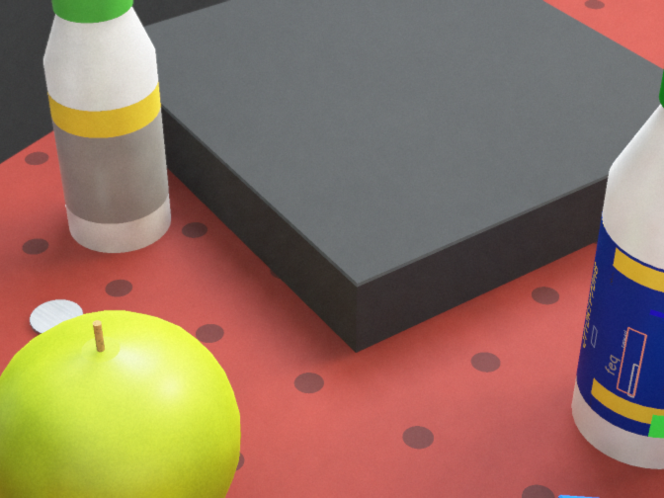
What is the distance between the camera and point <110, 97>? Answer in a sentence. The camera is separated from point <110, 97> by 486 mm.
What is the depth value of the coin at <52, 314>? Answer in a sentence. The camera is separated from the coin at <52, 314> by 498 mm.
How far does the box at <398, 142> lie from the point of view of this shot? Answer in a sentence. The distance from the camera to the box at <398, 142> is 535 mm.
Estimate the true distance between the box at <398, 142> and the coin at <52, 314>. Answer in a sentence. As the crow flies, the box at <398, 142> to the coin at <52, 314> is 157 mm.
Quick one: point <438, 489> nearer the lens than point <619, 32>? Answer yes or no. Yes.
What is the distance between the camera and point <608, 163>? Answer in a sentence. Seen from the camera, point <608, 163> lies at a depth of 523 mm.
